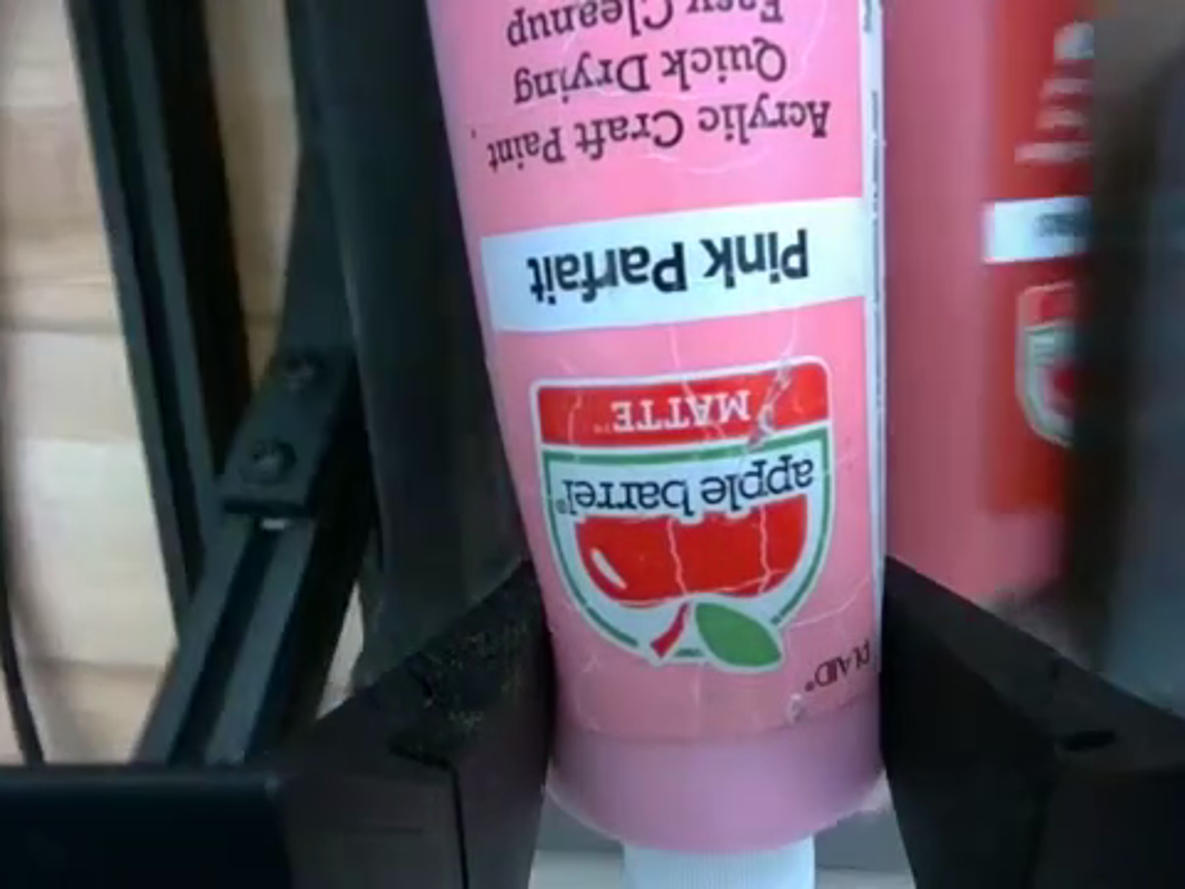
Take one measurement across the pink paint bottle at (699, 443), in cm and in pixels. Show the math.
Physical size ~ 3.8 cm
Endpoints: (505, 445), (883, 442)
Size in pixels = sqrt((883 - 505)**2 + (445 - 442)**2) = 378 px
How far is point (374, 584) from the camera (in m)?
0.165
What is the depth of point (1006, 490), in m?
0.131
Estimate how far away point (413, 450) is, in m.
0.148
